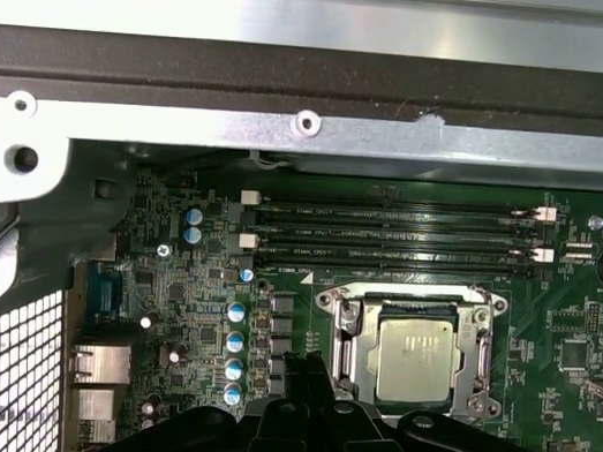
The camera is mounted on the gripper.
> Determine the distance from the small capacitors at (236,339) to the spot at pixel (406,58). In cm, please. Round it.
18
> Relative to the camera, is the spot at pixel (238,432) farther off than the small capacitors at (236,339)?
No
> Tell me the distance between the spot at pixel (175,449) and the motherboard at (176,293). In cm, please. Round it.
14
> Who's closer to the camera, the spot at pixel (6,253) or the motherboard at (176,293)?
spot at pixel (6,253)
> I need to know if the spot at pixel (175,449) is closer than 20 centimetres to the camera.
Yes
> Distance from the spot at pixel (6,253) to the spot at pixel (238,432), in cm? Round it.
7
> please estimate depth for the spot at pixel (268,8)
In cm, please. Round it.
26
